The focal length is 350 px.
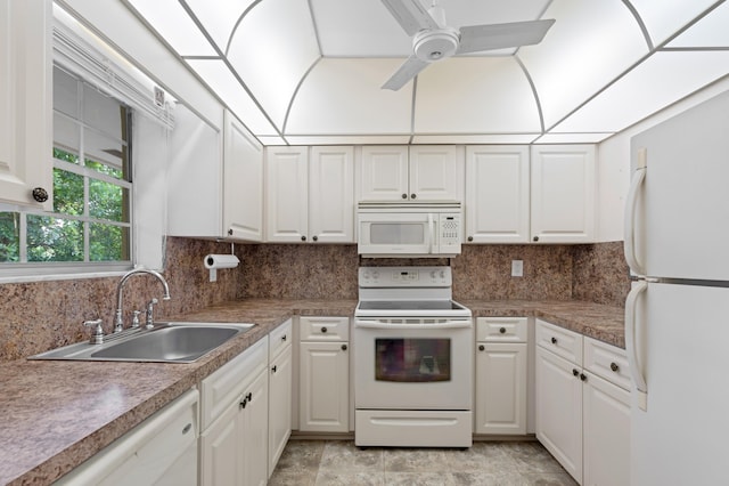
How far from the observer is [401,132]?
2469 mm

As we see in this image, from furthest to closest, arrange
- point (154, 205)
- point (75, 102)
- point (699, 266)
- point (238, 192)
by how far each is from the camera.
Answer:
point (238, 192) → point (154, 205) → point (75, 102) → point (699, 266)

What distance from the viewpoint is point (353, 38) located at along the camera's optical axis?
7.24 feet

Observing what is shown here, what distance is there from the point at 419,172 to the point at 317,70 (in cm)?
104

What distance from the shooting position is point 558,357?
2.08m

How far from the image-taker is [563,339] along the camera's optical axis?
204 centimetres

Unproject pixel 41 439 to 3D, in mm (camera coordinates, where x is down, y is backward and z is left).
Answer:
(361, -641, 594)

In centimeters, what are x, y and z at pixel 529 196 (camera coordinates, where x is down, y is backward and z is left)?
(-35, -267, -126)

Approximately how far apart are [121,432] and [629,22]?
2.46m

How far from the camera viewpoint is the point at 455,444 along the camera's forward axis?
2262 mm

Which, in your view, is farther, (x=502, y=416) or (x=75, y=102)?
(x=502, y=416)

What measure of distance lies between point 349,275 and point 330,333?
0.68 meters

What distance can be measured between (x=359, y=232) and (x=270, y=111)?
3.35ft

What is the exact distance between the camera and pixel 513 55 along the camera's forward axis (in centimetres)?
235

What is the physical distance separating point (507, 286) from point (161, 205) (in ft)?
8.53

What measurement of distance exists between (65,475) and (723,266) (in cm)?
149

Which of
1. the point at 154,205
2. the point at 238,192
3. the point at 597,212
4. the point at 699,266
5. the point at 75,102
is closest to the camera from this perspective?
the point at 699,266

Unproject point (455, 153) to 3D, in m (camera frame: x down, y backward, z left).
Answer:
(-0.69, -2.70, -0.70)

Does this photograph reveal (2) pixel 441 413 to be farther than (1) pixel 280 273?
No

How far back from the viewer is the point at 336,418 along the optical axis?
2387 millimetres

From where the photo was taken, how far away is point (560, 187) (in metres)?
2.65

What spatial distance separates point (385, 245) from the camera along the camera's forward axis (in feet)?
8.47

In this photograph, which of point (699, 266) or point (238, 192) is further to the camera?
point (238, 192)
